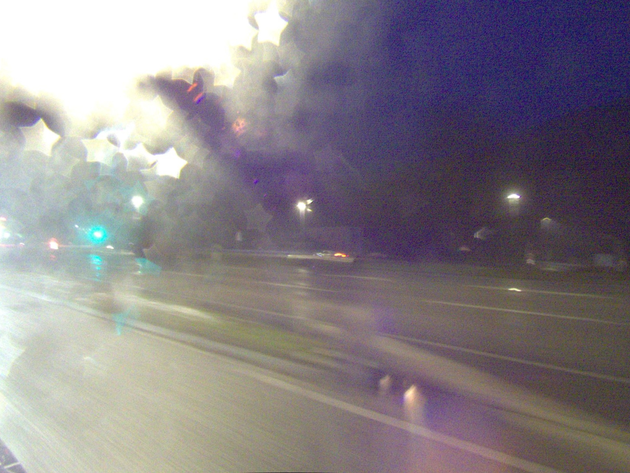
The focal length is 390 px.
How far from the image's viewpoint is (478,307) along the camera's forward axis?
841cm

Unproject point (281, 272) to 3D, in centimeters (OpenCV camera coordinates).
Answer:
(-153, 157, 1761)

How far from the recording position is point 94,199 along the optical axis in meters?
9.69

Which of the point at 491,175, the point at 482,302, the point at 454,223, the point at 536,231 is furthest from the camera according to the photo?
the point at 491,175

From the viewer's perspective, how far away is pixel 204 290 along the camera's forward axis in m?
11.3

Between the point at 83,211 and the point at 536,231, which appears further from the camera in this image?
the point at 536,231

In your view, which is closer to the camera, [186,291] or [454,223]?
[186,291]

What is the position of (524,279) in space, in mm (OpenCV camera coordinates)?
(7222, 1449, 14076)

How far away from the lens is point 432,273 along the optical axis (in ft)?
53.0

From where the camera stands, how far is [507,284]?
12.6 meters

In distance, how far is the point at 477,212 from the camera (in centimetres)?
2181

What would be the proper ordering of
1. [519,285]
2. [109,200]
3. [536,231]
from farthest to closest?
[536,231] > [519,285] > [109,200]

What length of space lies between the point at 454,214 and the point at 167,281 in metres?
15.7

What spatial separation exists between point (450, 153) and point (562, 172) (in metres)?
4.98

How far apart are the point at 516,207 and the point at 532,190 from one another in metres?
2.15

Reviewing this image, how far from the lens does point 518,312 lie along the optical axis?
7.74m

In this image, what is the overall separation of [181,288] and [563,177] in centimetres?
1789

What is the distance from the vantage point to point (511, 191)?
22601 millimetres

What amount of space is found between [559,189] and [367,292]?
13.5 m

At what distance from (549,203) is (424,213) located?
21.6 feet

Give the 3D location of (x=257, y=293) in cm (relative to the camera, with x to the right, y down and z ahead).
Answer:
(-154, 149, 1046)

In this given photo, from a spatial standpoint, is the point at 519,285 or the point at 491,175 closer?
the point at 519,285

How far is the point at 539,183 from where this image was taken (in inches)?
778
